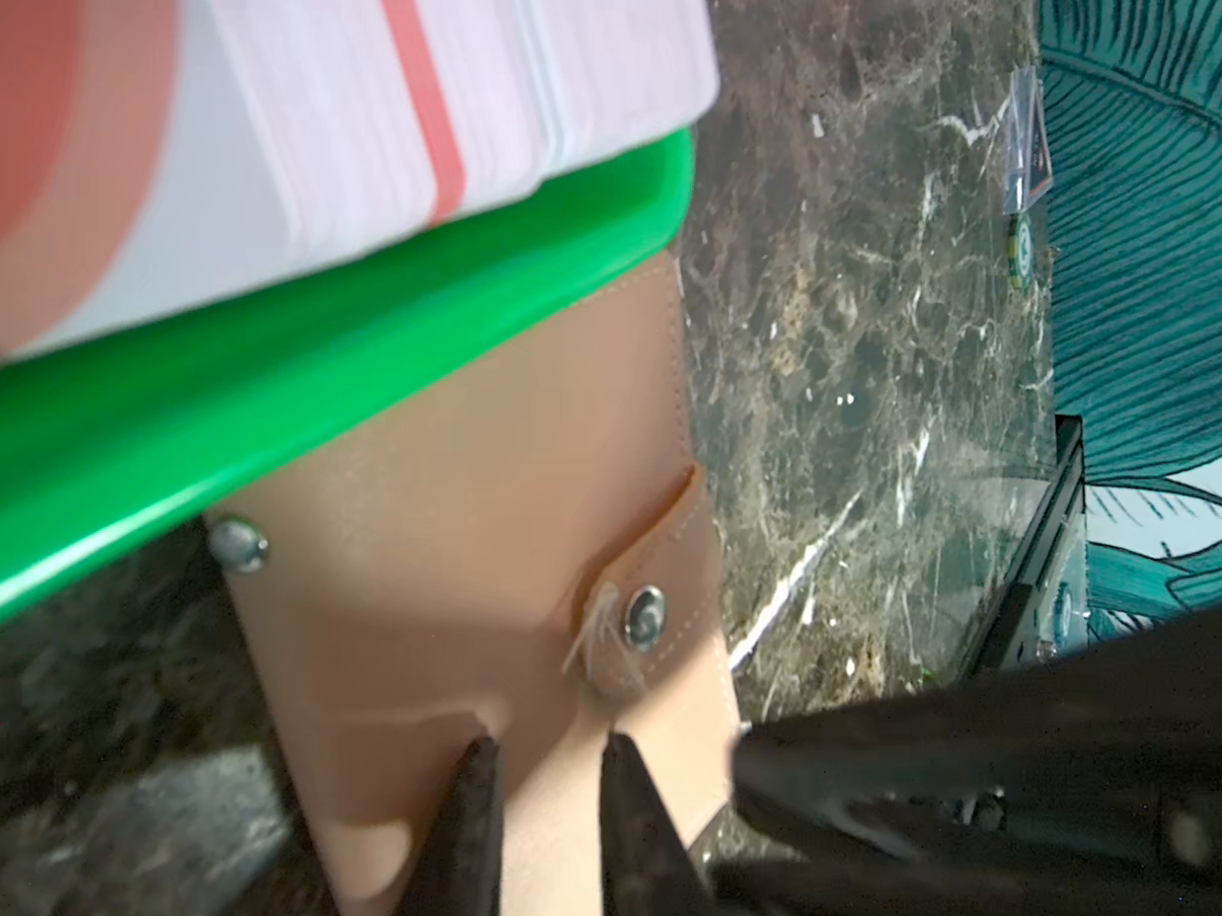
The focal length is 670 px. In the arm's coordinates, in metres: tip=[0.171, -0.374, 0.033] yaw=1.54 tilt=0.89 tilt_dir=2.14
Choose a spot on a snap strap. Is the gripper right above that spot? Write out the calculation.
Snap strap: at (644, 616)
Going straight down, the gripper lands at: (535, 766)
Offset right in the picture ≈ 0.019 m
Offset up in the picture ≈ 0.018 m
Picture right, in the arm's axes = (cos(yaw), sin(yaw)) = (cos(1.54), sin(1.54)) = (0.031, 1.000)
Picture up, in the arm's axes = (-sin(yaw), cos(yaw)) = (-1.000, 0.031)
Move = offset right × picture right + offset up × picture up = 0.019 × (0.031, 1.000) + 0.018 × (-1.000, 0.031) = (-0.017, 0.020) m
Goal = tip + move = (0.171, -0.374) + (-0.017, 0.020) = (0.154, -0.354) m
Length of the move = √((-0.017)² + 0.020²) = 0.026 m
Lined up (within 0.02 m)? 0.026 ≥ 0.02, so no
